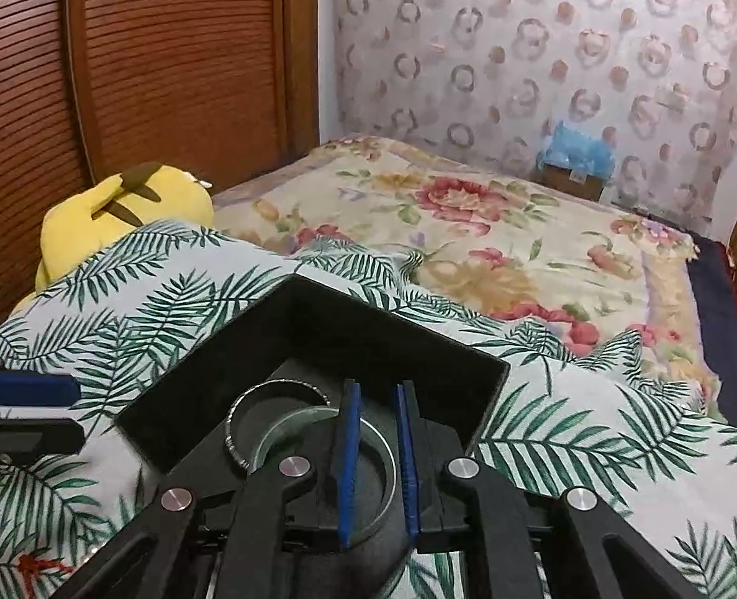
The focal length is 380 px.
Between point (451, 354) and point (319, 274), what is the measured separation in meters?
0.16

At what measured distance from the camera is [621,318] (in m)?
0.66

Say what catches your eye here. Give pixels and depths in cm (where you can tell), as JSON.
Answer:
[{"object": "silver bangle", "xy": [247, 427]}, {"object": "green bangle", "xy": [317, 432]}, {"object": "wooden wardrobe", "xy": [69, 66]}, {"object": "floral bedspread", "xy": [504, 252], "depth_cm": 86.0}]

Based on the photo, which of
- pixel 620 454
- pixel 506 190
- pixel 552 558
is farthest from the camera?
pixel 506 190

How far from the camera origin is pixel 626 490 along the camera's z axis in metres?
0.15

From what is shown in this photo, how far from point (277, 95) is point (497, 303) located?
1.01 metres

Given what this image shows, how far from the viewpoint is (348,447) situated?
88mm

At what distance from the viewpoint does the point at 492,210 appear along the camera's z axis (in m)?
1.03

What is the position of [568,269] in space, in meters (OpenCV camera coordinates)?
(0.466, -0.070, 0.807)

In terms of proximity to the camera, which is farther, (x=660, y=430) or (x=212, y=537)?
(x=660, y=430)

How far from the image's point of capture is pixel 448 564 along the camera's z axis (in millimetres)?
139

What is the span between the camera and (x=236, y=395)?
19.8 cm

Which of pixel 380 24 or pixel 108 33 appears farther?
pixel 380 24

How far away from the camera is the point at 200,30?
0.78 meters

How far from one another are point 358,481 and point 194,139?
3.460ft

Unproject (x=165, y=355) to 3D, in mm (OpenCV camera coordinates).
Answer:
(-142, 39, 239)

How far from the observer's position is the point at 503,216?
1.00 metres

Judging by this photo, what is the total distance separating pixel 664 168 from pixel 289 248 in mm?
1783
